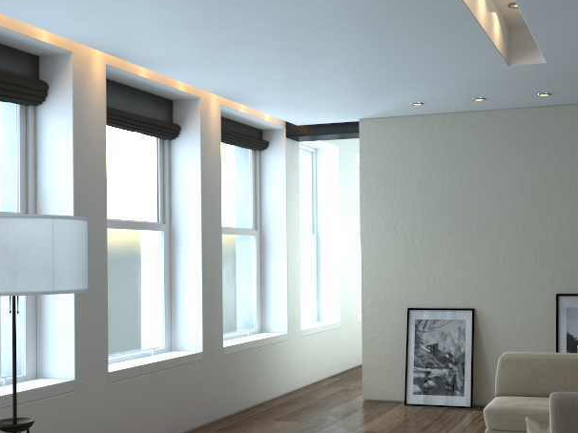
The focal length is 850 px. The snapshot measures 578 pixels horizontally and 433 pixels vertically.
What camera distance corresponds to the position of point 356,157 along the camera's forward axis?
1249 cm

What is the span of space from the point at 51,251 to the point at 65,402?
7.55ft

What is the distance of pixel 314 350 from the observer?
10280mm

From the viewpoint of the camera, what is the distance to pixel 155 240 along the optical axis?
25.3ft

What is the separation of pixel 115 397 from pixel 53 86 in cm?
235

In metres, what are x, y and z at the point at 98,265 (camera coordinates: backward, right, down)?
(-6.37, -1.40, 0.37)

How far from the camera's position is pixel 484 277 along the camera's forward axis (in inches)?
332

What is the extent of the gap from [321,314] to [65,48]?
240 inches

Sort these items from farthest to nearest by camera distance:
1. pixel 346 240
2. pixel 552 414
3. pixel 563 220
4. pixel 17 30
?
pixel 346 240
pixel 563 220
pixel 17 30
pixel 552 414

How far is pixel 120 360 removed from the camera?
7.14m

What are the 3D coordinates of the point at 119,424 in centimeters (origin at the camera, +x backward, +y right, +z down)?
(-654, -129, 160)

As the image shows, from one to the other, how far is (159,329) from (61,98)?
245 cm

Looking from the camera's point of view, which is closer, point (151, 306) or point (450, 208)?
point (151, 306)

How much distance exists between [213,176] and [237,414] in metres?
2.33

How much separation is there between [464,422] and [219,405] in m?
2.29

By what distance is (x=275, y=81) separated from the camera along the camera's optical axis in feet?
23.4

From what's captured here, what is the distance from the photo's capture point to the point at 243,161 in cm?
951

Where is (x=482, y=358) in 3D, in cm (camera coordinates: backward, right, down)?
(-840, 195, 143)

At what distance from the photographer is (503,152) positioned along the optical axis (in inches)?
331

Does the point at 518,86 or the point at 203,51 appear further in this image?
the point at 518,86

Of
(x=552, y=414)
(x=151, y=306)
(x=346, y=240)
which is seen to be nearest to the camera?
(x=552, y=414)

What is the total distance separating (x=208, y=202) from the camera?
795 centimetres

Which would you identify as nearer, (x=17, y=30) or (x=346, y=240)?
(x=17, y=30)
